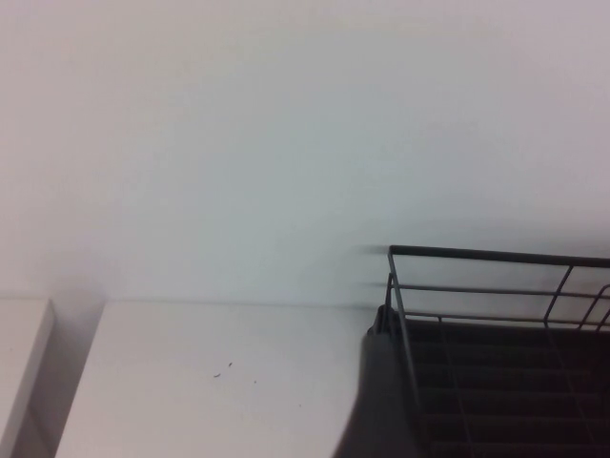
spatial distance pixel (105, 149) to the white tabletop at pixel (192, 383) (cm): 25
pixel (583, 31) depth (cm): 46
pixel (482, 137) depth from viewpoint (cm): 53
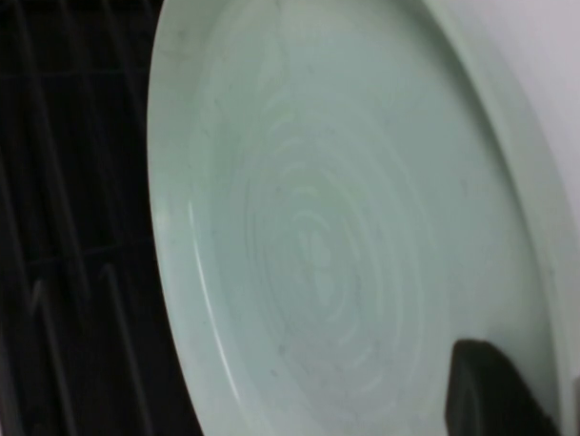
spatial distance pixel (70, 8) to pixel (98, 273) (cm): 18
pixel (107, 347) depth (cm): 33
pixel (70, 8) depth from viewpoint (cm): 39
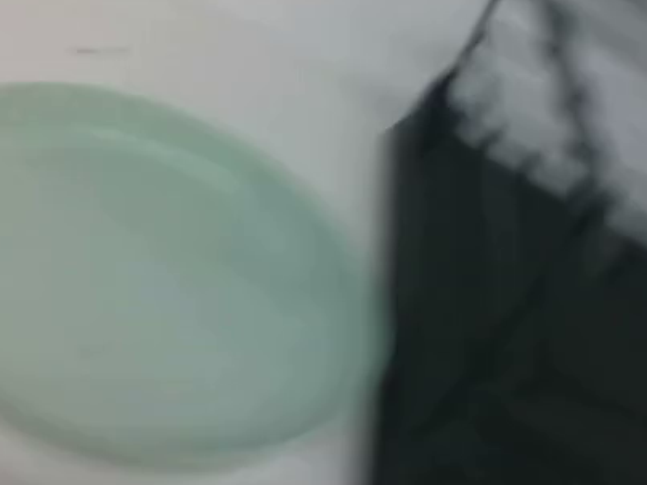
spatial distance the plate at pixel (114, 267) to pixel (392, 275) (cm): 15
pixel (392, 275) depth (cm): 47
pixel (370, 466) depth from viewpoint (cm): 36
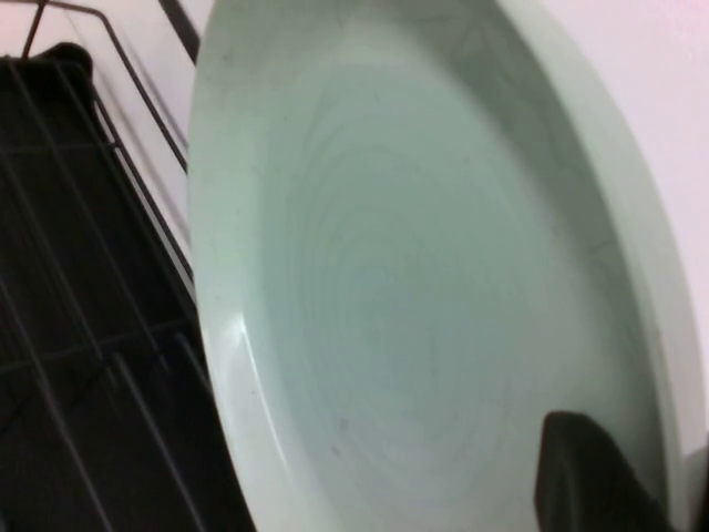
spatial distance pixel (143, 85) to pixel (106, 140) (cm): 5
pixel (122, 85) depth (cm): 40
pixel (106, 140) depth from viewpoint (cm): 38
